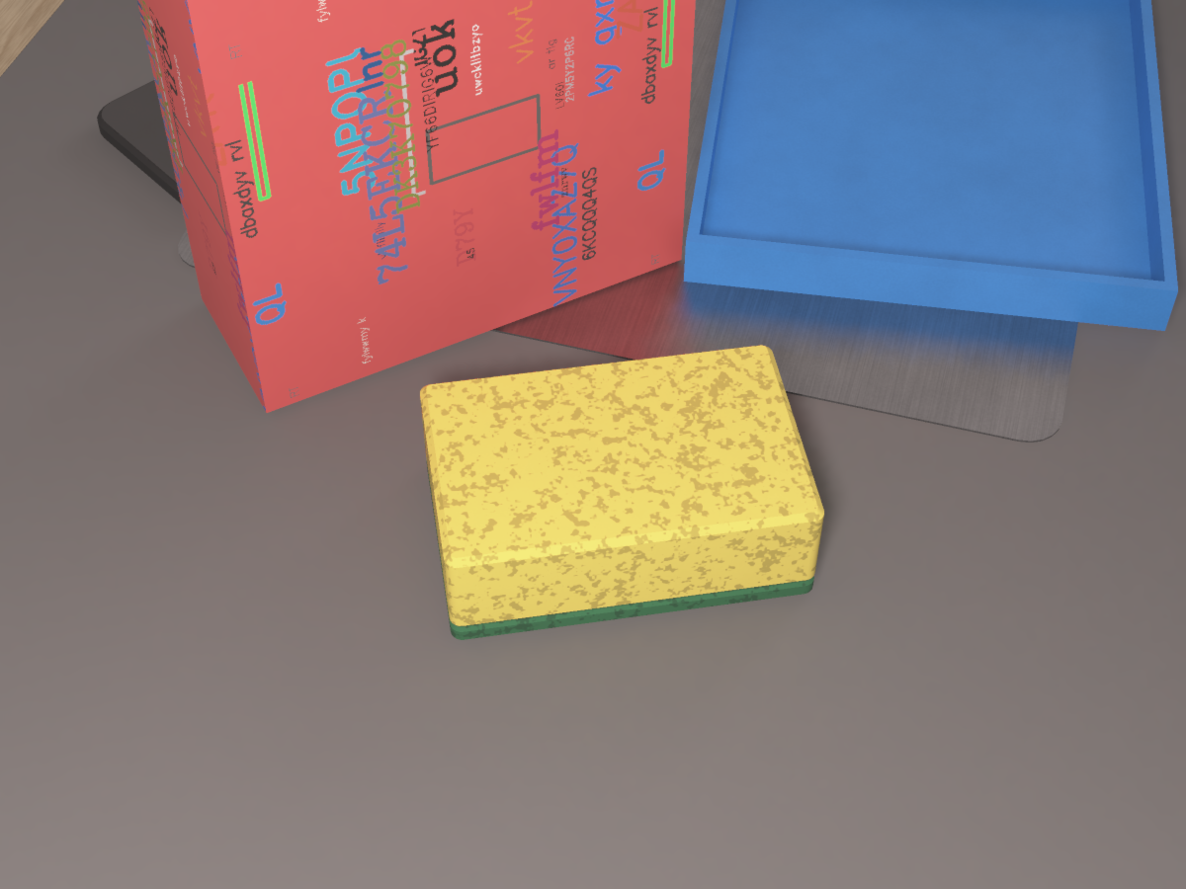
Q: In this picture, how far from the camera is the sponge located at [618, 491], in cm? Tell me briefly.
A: The distance from the camera to the sponge located at [618, 491] is 53.4 cm.
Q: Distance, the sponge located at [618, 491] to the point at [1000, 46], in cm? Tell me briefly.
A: The Euclidean distance from the sponge located at [618, 491] to the point at [1000, 46] measures 30.4 cm.
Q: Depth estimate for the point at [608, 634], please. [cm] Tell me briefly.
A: The distance between the lens and the point at [608, 634] is 54.7 cm.
